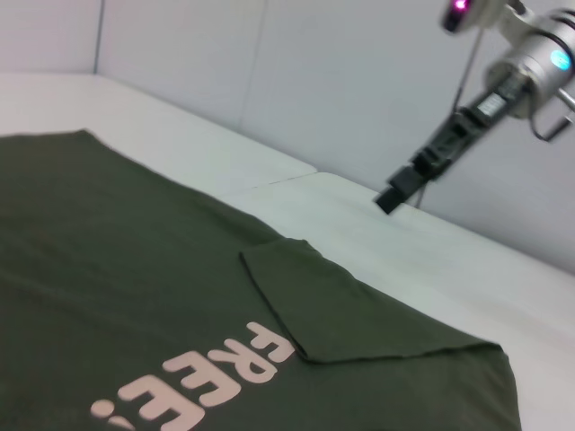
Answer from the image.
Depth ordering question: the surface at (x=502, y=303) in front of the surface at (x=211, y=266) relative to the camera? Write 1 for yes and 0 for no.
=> 0
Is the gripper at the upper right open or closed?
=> It looks closed
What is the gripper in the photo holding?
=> Nothing
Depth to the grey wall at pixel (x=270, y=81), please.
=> 1005 mm.
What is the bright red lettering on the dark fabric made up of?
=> The lettering isn't bright red; it is a pale pinkish colour, and it includes the letters F, R, E and E.
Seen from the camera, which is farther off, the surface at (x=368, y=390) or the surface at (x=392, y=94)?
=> The surface at (x=392, y=94).
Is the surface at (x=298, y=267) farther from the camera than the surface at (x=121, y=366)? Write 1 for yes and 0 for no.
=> 1
